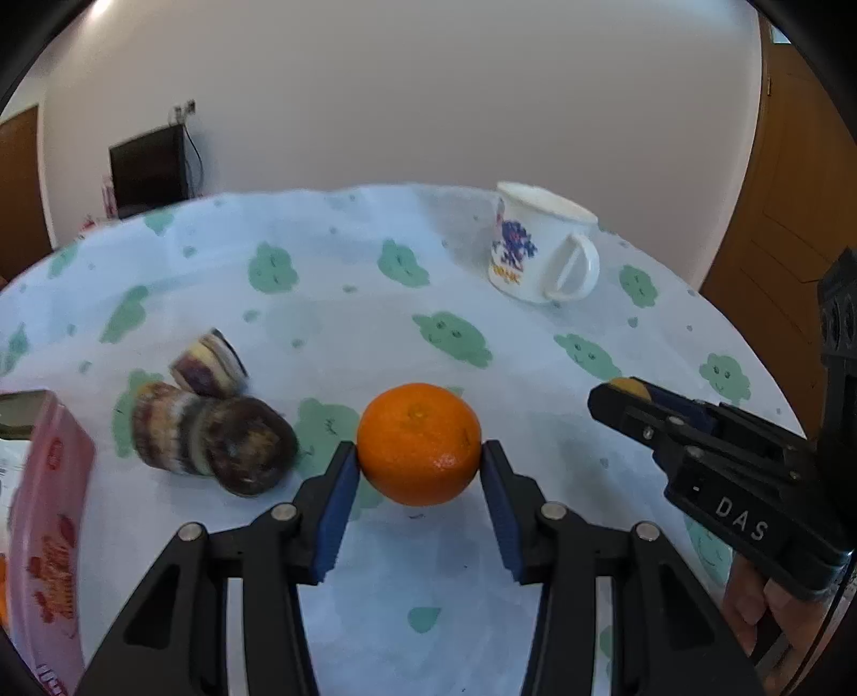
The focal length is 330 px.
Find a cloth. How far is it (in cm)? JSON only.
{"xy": [328, 293], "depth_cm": 25.4}
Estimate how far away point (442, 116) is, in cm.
90.6
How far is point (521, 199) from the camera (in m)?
0.23
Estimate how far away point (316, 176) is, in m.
1.13
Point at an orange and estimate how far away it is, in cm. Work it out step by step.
Location: (418, 433)
Opposite edges: (356, 444), (480, 444)
Size in the image = 480 - 356 = 124 px
Real size ~ 4.3 cm
Depth = focal length * real size / size in the image = 330 * 4.3 / 124 = 11.4 cm
